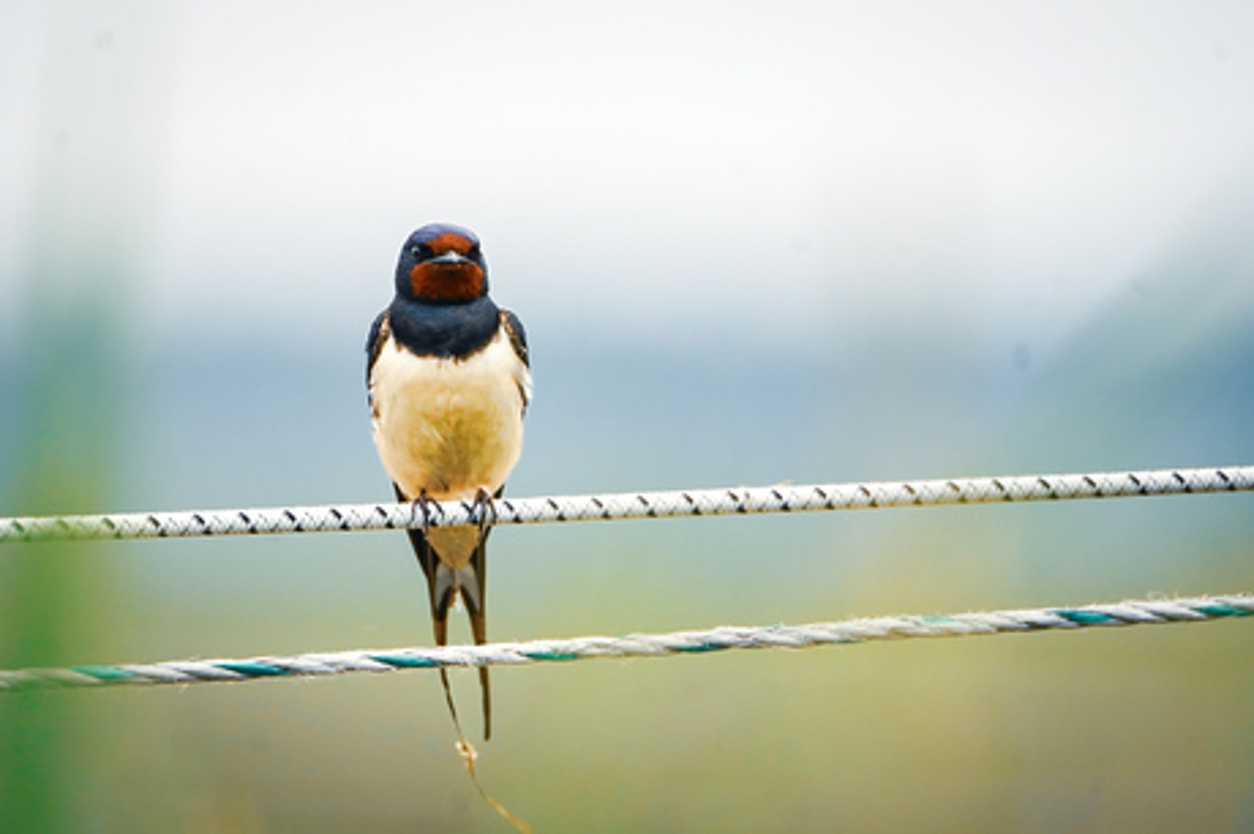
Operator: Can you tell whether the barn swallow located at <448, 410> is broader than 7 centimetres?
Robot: no
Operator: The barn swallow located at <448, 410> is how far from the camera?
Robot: 59 centimetres
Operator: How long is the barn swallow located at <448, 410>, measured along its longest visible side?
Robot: 16 centimetres
